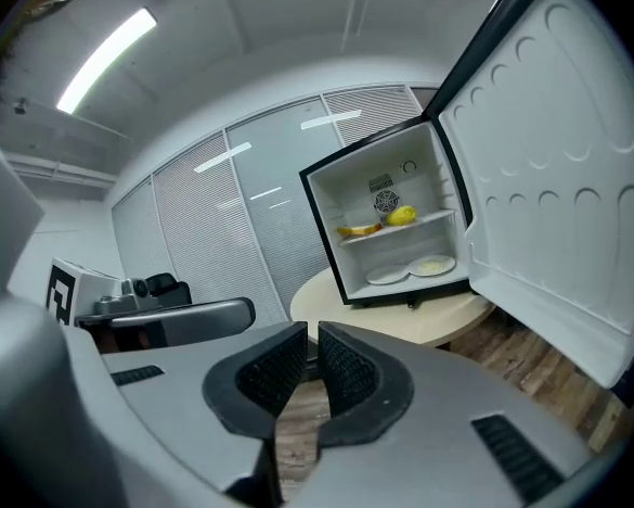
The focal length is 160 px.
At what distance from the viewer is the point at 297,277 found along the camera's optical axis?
153.2cm

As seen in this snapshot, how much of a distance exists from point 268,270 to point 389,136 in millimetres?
1428

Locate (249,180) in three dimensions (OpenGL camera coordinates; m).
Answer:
(-0.649, 0.703, -1.417)

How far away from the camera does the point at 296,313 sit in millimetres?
667

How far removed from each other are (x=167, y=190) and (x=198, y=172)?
19.43 inches

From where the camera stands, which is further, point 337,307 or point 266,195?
point 266,195

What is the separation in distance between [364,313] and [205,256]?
1.659 meters

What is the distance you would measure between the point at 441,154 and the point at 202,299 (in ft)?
7.043

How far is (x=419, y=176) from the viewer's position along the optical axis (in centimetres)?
48.7

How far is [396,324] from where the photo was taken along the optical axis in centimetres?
39.3

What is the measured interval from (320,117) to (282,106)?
424mm

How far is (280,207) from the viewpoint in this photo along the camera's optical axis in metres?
1.453

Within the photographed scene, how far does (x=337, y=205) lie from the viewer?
0.610 metres

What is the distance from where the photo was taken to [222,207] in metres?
1.445

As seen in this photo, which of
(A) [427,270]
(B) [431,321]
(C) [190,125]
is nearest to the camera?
(B) [431,321]

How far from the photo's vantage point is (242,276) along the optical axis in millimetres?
1531

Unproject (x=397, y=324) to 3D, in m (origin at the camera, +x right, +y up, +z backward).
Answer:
(0.208, -0.184, -0.390)

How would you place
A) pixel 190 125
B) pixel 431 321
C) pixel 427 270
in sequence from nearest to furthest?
1. pixel 431 321
2. pixel 427 270
3. pixel 190 125

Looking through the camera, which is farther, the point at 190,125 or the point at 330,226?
the point at 190,125

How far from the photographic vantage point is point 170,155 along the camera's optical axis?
1.342 m

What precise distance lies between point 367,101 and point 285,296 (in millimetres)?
2250

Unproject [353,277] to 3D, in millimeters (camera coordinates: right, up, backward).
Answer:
(126, -80, -552)

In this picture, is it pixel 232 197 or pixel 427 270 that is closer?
pixel 427 270
